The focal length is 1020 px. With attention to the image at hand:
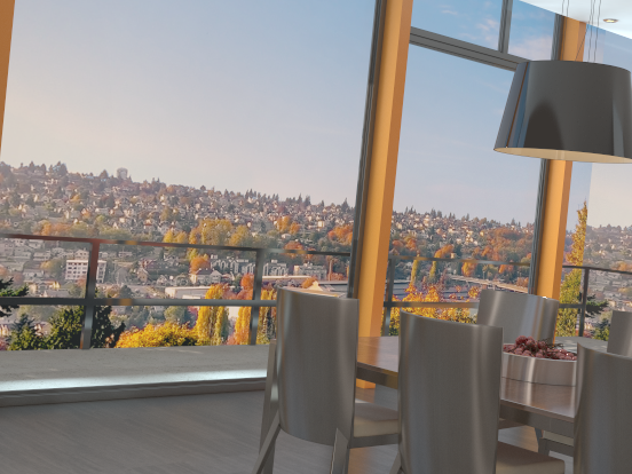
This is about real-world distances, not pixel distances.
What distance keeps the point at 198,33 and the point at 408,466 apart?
147 inches

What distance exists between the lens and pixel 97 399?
6.21 m

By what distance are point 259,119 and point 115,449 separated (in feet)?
8.60

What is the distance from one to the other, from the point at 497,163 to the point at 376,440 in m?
4.94

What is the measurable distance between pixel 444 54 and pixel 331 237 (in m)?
1.83

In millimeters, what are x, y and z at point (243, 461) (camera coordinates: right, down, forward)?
(-361, 1118, 5089)

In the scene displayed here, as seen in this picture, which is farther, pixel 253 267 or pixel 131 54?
pixel 253 267

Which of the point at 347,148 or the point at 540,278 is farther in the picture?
the point at 540,278

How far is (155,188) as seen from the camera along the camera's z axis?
20.9ft

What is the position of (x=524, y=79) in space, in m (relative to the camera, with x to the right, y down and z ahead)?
(0.81, -0.61, 3.91)

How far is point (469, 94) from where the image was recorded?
825 cm

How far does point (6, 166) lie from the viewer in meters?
5.73

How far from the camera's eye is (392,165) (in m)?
7.46

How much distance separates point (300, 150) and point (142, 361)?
1.83m

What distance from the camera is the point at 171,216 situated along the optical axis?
647 centimetres

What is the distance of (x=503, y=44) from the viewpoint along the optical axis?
27.7ft

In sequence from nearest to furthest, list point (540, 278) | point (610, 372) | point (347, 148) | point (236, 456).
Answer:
point (610, 372) → point (236, 456) → point (347, 148) → point (540, 278)

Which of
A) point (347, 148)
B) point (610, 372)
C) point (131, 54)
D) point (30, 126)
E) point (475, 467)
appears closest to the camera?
point (610, 372)

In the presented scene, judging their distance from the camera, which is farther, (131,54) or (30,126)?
(131,54)

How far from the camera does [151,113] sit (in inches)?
248

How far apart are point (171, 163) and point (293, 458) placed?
2153 millimetres

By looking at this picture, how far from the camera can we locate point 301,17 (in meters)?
7.03

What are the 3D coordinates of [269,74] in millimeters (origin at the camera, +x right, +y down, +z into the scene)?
(-314, -1100, 6886)
